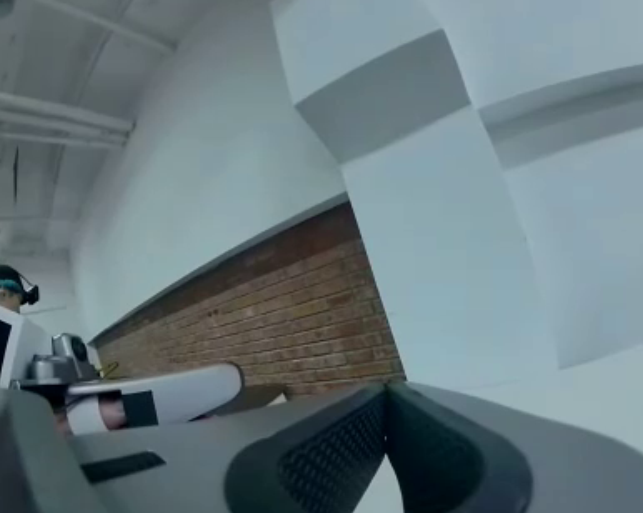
The camera is separated from the surface at <473, 353> by 52.6 centimeters.
The surface at <280, 134> and the surface at <602, 358> sit about 122.0 centimeters from each other.
The camera is separated from the surface at <205, 90> by 120.6 centimeters.
